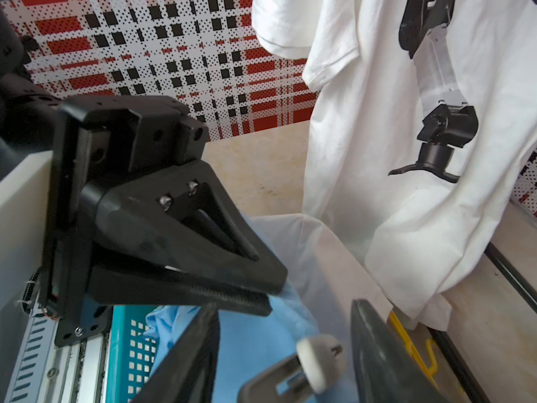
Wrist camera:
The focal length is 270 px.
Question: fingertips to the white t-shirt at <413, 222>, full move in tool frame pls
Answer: 0.191 metres right / 0.156 metres down / 0.268 metres forward

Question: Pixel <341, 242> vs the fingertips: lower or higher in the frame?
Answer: Higher

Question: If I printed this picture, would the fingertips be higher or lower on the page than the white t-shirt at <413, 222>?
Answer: Lower

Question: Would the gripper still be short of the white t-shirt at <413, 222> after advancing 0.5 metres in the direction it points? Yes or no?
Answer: No

